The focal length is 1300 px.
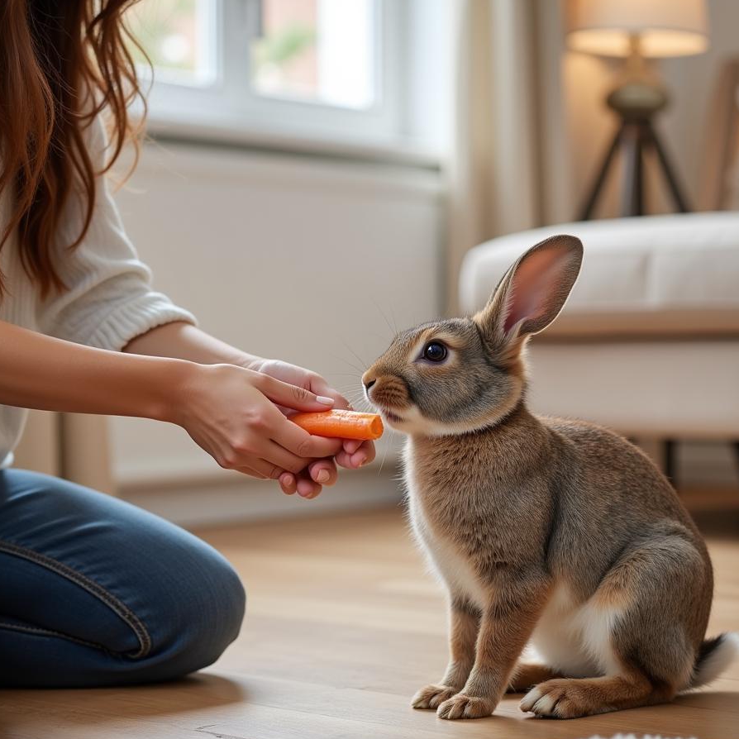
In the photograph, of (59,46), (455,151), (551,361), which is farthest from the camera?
(455,151)

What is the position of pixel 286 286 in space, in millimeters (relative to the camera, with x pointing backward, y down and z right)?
(-3262, -209, -209)

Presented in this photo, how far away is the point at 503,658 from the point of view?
4.40 ft

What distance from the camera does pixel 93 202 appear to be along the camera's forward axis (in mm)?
1686

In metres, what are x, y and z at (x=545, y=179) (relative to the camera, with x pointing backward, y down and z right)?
(-3.75, -0.55, 0.51)

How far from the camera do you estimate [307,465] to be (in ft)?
4.50

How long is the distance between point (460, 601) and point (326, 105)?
2.38 meters

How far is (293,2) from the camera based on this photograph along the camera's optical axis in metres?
3.57

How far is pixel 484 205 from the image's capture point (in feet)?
12.2

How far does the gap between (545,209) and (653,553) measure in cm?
249

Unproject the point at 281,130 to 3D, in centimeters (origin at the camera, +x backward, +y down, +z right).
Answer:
(-327, -60, -22)

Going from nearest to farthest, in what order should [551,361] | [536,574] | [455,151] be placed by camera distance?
[536,574] < [551,361] < [455,151]

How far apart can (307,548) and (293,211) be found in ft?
3.08

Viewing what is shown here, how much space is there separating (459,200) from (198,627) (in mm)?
2261

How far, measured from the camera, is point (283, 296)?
3.26m

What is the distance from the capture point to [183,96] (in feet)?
10.5

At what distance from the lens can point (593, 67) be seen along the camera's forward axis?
4135mm

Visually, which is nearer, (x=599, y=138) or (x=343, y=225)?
(x=343, y=225)

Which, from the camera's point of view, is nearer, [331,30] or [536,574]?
[536,574]

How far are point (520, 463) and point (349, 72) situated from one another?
102 inches

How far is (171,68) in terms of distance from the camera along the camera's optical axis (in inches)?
130

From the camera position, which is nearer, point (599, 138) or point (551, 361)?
point (551, 361)

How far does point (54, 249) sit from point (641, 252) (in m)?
1.44
